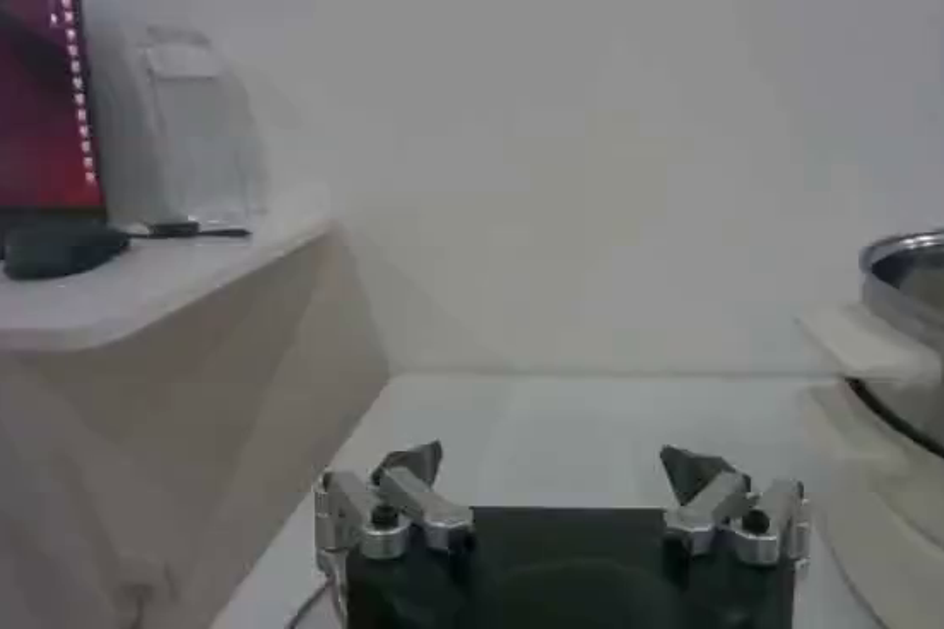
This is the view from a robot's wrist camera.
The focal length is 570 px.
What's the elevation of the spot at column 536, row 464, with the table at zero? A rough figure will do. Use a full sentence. The spot at column 536, row 464 is 0 mm above the table.
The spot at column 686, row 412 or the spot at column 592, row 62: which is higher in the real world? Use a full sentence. The one that's higher is the spot at column 592, row 62.
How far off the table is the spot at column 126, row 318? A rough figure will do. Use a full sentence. Measured up from the table, the spot at column 126, row 318 is at 203 mm.
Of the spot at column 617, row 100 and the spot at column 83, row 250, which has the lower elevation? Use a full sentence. Of the spot at column 617, row 100 and the spot at column 83, row 250, the spot at column 83, row 250 is lower.
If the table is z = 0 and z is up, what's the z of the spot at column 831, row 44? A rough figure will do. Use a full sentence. Relative to the table, the height of the spot at column 831, row 44 is 358 mm.
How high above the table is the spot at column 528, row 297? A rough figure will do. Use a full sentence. Measured up from the table, the spot at column 528, row 297 is at 96 mm.
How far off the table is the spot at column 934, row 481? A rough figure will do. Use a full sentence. The spot at column 934, row 481 is 131 mm above the table.
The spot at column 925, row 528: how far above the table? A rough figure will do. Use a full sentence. Relative to the table, the height of the spot at column 925, row 528 is 96 mm.
